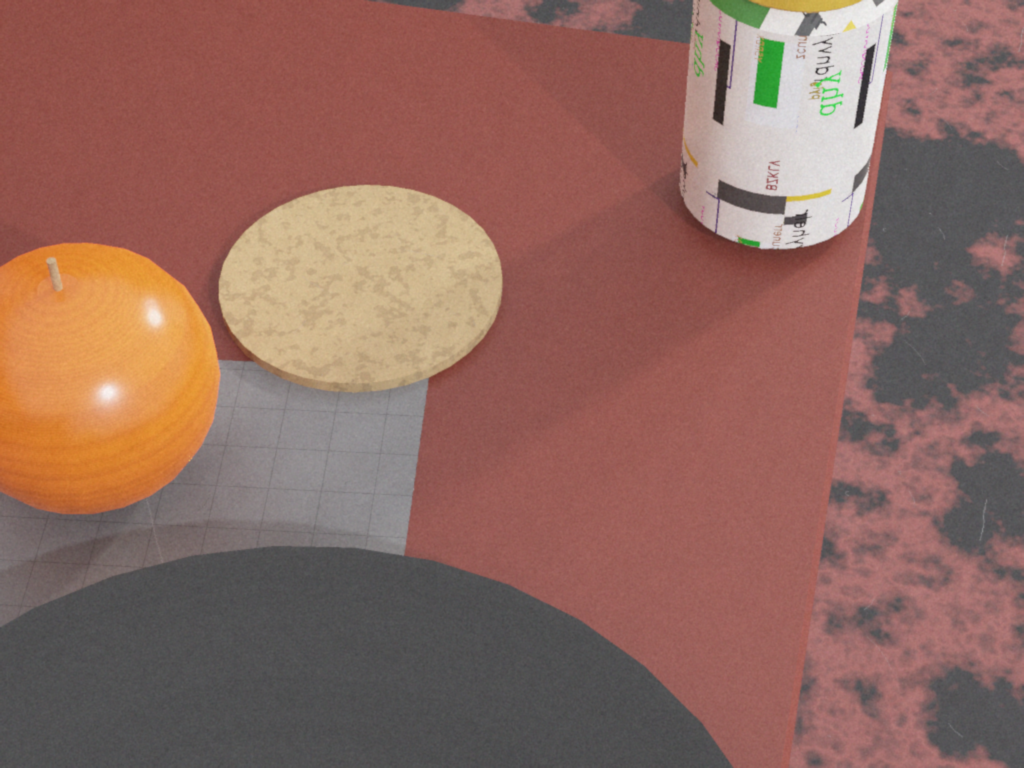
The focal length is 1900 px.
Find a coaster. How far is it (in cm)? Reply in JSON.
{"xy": [360, 288], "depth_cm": 60.6}
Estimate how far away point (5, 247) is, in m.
0.627
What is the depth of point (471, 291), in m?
0.605
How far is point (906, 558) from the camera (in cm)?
138.7
